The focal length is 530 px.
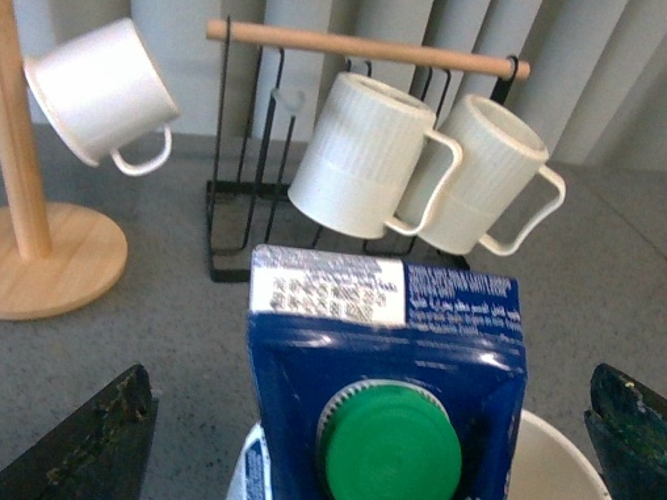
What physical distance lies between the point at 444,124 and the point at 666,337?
0.953 feet

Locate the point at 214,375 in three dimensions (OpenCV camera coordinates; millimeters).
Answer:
(-77, 82, 336)

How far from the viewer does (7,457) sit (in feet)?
0.864

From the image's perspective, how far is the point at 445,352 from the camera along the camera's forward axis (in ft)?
0.378

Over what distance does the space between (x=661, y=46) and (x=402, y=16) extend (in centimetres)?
37.1

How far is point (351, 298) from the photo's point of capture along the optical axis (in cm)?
11.9

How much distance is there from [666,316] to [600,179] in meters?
0.301

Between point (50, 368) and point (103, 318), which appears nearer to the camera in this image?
point (50, 368)

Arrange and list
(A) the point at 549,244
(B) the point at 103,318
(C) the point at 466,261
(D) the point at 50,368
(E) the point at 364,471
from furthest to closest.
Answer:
(A) the point at 549,244 → (C) the point at 466,261 → (B) the point at 103,318 → (D) the point at 50,368 → (E) the point at 364,471

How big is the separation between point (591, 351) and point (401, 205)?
0.669 ft

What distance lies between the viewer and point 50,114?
292mm

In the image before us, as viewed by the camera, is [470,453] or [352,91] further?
[352,91]

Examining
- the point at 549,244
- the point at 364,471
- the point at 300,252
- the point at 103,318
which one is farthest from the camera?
the point at 549,244

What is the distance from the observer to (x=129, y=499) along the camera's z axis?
0.286 feet

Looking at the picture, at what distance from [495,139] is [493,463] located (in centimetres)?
28.4

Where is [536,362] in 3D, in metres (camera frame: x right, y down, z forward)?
(0.158, 0.088, 0.410)

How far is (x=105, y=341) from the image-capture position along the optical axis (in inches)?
13.29

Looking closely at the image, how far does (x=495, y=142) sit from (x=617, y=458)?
294 millimetres

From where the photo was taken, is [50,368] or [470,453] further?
[50,368]

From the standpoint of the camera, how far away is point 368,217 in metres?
0.376

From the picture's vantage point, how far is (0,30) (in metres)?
0.278

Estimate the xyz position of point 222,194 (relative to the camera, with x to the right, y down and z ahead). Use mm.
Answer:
(-106, -53, 500)

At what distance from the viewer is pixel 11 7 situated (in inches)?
10.98
